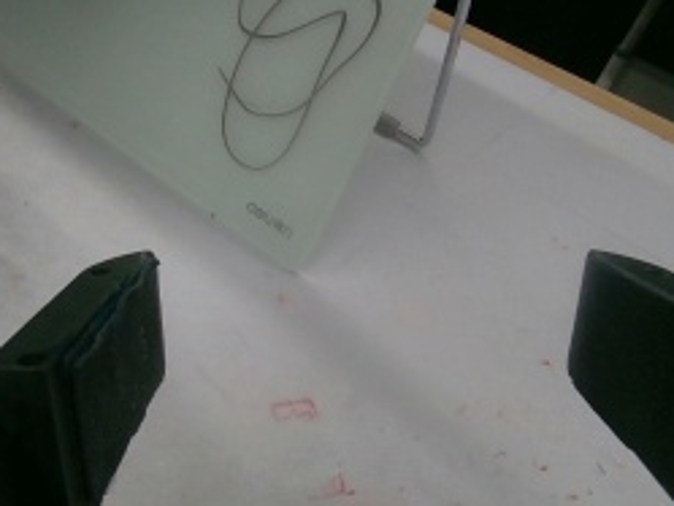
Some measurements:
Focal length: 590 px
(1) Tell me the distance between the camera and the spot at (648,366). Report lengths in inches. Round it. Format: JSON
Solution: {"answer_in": 3}
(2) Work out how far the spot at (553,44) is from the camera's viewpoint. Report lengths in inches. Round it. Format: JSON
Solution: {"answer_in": 65}
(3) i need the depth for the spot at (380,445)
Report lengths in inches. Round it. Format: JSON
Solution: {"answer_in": 7}
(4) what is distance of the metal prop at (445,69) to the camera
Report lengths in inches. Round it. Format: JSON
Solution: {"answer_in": 11}
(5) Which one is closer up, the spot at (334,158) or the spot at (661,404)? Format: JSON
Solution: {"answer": "spot at (661,404)"}
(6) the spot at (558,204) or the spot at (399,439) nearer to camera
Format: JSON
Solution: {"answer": "spot at (399,439)"}
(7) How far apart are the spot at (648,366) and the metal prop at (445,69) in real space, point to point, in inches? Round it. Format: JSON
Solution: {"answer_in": 9}
